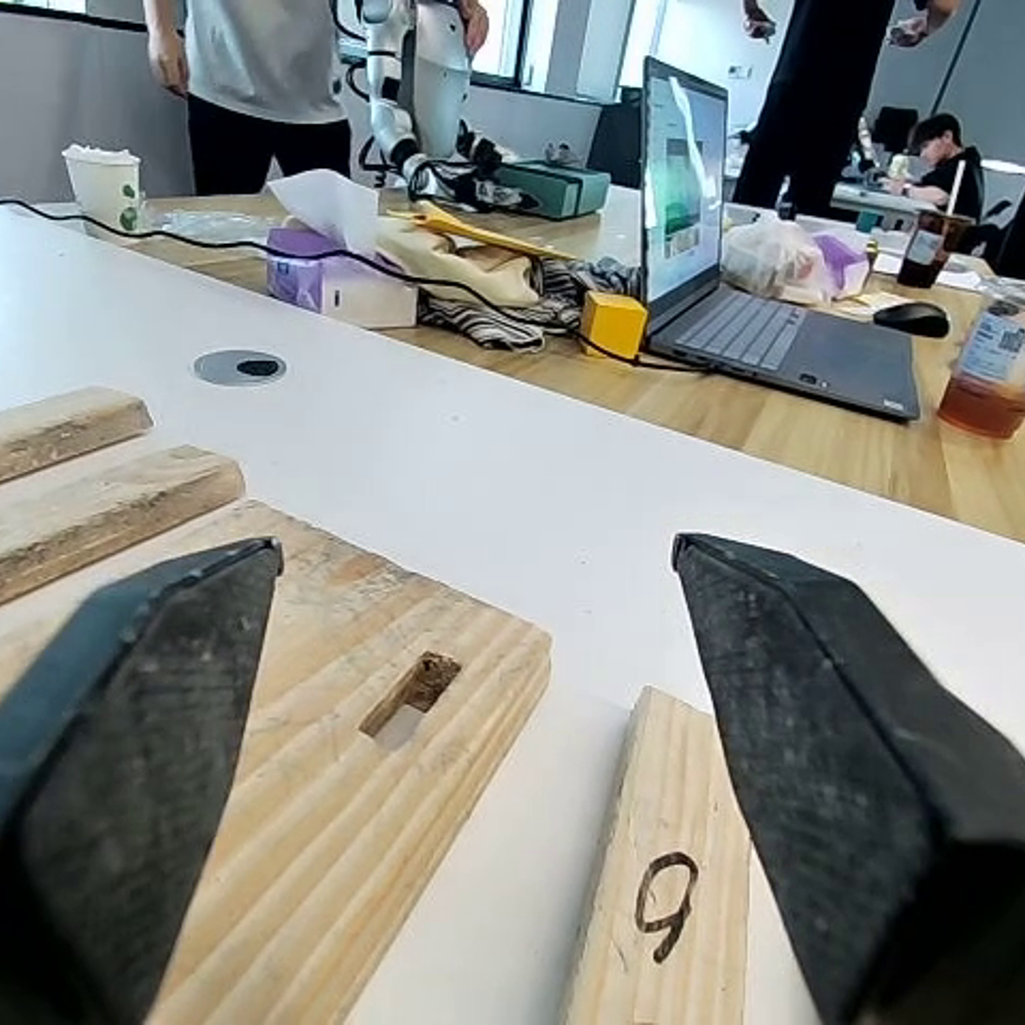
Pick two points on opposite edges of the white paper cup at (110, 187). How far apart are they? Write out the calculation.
True span ≈ 7.2 cm
Opposite edges: (73, 187), (137, 187)
Span in pixels = 137 - 73 = 64 px
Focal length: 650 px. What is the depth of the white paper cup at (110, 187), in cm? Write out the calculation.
Depth = focal length · true span / span in pixels = 650 · 7.2 / 64 = 73.1 cm
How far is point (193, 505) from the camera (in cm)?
29.0
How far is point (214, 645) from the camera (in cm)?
8.2
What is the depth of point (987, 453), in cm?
52.9
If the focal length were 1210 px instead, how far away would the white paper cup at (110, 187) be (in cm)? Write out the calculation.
Depth = focal length · true span / span in pixels = 1210 · 7.2 / 64 = 136.1 cm
